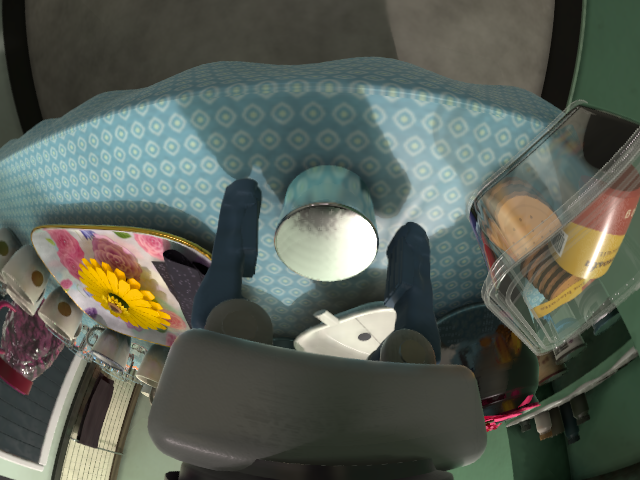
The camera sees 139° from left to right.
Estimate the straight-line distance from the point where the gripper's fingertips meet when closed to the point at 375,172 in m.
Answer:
0.03

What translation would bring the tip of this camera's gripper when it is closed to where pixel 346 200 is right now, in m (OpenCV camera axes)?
(0.006, -0.005, -0.023)

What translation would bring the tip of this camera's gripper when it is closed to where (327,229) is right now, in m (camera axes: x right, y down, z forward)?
(-0.001, 0.006, -0.018)

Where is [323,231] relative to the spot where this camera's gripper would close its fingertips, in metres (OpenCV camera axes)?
(-0.003, 0.006, -0.017)

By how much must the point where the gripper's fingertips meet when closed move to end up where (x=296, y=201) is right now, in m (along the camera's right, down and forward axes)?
(-0.014, -0.006, -0.019)

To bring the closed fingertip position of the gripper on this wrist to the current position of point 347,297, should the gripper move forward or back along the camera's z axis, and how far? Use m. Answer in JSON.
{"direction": "forward", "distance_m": 0.067}

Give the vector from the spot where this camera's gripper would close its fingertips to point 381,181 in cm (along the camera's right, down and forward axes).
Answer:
(2.6, -1.9, 0.3)

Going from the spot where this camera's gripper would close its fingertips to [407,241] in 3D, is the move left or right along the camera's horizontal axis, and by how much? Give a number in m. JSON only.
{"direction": "right", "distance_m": 0.034}

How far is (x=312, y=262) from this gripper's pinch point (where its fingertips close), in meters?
0.02

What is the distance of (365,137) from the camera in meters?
0.11

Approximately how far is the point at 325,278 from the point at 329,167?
2.06 inches

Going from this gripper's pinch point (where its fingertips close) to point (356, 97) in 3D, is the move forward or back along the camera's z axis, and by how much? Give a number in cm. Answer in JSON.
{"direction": "back", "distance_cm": 2.3}

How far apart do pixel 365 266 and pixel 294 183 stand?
5.1 cm

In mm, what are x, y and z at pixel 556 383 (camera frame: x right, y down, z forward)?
(969, 588, 647)

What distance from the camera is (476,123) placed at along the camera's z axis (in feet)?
0.33

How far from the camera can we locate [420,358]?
0.225 ft

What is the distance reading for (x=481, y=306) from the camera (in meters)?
0.17

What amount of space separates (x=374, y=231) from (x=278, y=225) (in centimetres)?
3.9

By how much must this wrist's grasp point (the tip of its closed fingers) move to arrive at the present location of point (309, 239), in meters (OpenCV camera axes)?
(-0.009, 0.009, -0.014)

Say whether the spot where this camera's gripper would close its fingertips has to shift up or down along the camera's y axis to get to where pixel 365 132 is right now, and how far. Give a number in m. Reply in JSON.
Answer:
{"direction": "up", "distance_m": 0.038}
